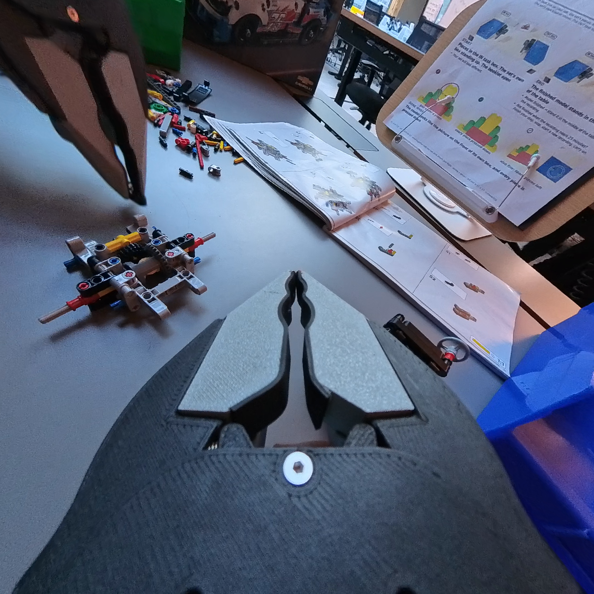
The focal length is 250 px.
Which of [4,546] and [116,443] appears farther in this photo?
[4,546]

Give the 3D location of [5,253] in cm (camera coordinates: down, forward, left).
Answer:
(-3.1, 17.6, 20.6)

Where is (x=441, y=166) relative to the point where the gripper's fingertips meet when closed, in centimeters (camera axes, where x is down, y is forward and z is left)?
(-19.7, 25.1, -23.4)

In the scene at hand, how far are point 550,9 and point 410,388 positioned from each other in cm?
60.1

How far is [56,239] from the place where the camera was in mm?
196

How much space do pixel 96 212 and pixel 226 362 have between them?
0.23 metres

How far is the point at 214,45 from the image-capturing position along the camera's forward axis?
60.6 centimetres

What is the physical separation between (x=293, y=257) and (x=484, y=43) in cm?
46.0

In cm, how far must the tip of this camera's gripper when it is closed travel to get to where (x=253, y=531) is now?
12.3

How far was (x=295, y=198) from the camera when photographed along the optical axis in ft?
1.08

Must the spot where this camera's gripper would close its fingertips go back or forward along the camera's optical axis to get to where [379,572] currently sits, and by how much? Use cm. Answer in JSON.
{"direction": "back", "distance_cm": 11.5}

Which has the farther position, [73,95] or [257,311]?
[73,95]

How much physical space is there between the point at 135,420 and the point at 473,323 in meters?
0.36

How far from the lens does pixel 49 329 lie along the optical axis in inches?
6.24

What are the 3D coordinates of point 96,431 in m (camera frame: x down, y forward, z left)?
(0.074, 0.138, 0.111)

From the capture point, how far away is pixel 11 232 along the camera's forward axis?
18.7 centimetres

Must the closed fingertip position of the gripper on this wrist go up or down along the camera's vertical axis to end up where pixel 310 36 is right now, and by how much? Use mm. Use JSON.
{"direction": "up", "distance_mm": 608}

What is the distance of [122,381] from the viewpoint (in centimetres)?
15.5

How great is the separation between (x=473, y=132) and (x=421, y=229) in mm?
162

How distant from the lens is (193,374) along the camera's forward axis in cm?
7.4

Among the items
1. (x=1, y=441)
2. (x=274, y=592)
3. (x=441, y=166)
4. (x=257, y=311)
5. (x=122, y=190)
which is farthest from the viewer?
(x=441, y=166)

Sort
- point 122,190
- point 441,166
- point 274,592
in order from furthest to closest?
point 441,166 > point 122,190 > point 274,592

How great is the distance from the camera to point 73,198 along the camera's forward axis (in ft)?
0.73

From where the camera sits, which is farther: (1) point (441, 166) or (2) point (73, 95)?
(1) point (441, 166)

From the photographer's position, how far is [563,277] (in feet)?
4.59

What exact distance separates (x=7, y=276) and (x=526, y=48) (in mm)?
655

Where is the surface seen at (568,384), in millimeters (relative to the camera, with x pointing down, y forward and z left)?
(57, 163, -177)
